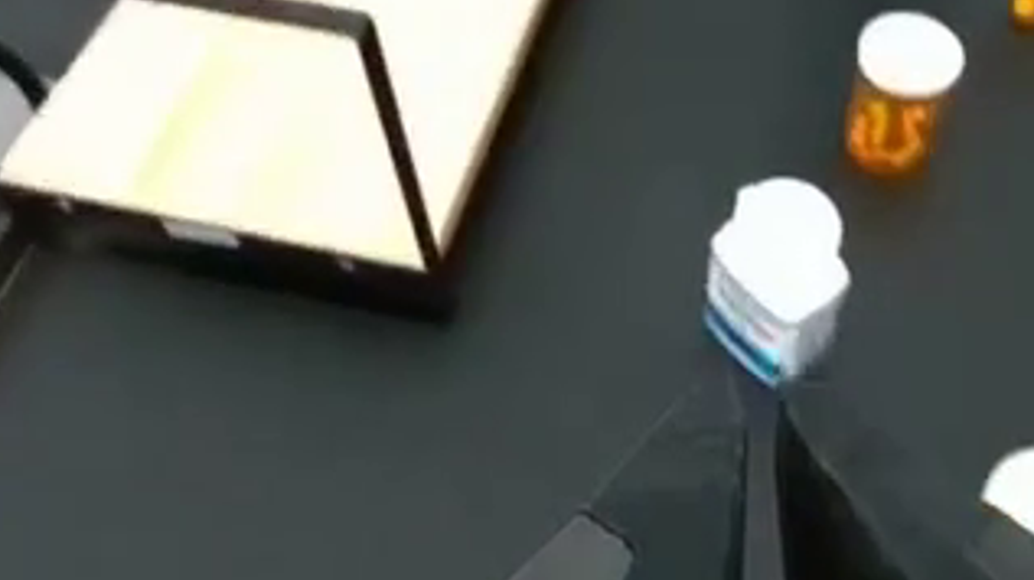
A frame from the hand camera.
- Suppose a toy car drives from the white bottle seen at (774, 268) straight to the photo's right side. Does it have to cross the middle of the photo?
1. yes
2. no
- 2. no
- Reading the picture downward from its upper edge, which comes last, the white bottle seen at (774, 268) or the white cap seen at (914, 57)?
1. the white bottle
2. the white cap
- 1. the white bottle
